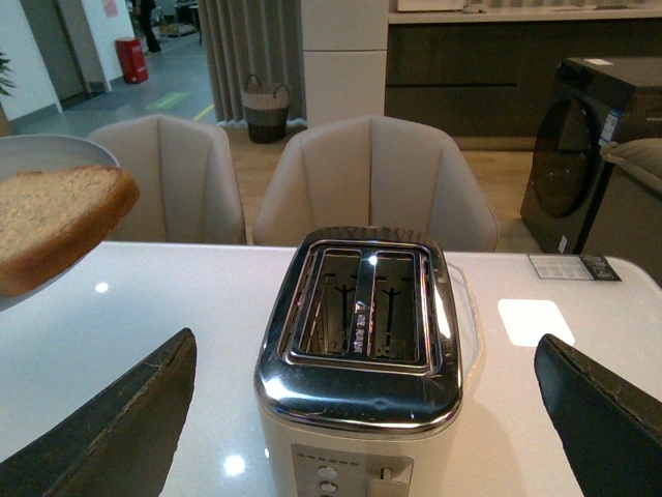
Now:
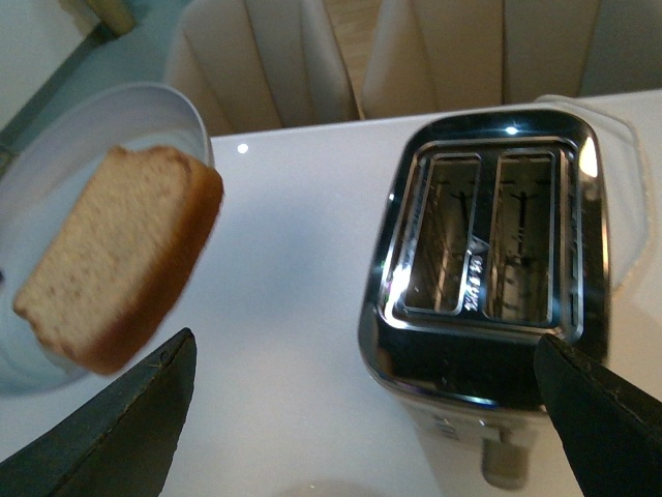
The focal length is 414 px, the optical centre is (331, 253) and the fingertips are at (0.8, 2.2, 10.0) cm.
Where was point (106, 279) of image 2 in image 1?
[28, 229]
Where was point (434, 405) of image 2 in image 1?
[323, 434]
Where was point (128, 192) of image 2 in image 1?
[48, 189]
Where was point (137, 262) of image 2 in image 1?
[67, 215]
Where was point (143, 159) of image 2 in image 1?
[64, 173]
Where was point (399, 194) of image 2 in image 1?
[297, 272]
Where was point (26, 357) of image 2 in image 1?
out of view
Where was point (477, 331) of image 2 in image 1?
[362, 367]
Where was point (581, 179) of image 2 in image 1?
[434, 271]
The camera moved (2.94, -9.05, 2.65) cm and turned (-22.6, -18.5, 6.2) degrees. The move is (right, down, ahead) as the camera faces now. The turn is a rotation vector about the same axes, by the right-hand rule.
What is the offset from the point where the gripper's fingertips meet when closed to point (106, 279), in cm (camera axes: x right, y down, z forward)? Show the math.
Same point in image 1: (28, 229)
Lens distortion: small
Corrected for the turn = (28, 229) rotated by (22.6, 18.5, -6.2) degrees = (175, 95)
Shift in y = 95 - 279 = -184 px
Pixels from centre = 95 - 253 = -158 px
Depth = (focal length · move down - pixels from centre · move ahead) / shift = (414 · (-9.05) - (-158) · 2.65) / (-184) = (-3746.7 - (-418.7)) / (-184) = -3328 / (-184) = 18.1 cm
Right of the camera = (x - centre x) · depth / focal length = (106 - 331) · 18.1 / 414 = -9.8 cm
Down from the camera = (y - centre y) · depth / focal length = (279 - 253) · 18.1 / 414 = 1.1 cm
Offset = (right, down, depth) - fingertips = (-9.8, 1.1, 18.1) - (0.8, 2.2, 10.0) = (-10.6, -1.1, 8.1) cm
Between the fingers? no
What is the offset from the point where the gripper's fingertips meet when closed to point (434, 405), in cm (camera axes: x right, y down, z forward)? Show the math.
Same point in image 1: (323, 434)
Lens distortion: small
Corrected for the turn = (323, 434) rotated by (22.6, 18.5, -6.2) degrees = (468, 256)
Shift in y = 256 - 405 = -149 px
Pixels from centre = 256 - 253 = 3 px
Depth = (focal length · move down - pixels from centre · move ahead) / shift = (414 · (-9.05) - 3 · 2.65) / (-149) = (-3746.7 - 7.95) / (-149) = -3754.65 / (-149) = 25.2 cm
Right of the camera = (x - centre x) · depth / focal length = (434 - 331) · 25.2 / 414 = 6.3 cm
Down from the camera = (y - centre y) · depth / focal length = (405 - 253) · 25.2 / 414 = 9.3 cm
Offset = (right, down, depth) - fingertips = (6.3, 9.3, 25.2) - (0.8, 2.2, 10.0) = (5.5, 7.1, 15.2) cm
Between the fingers? no
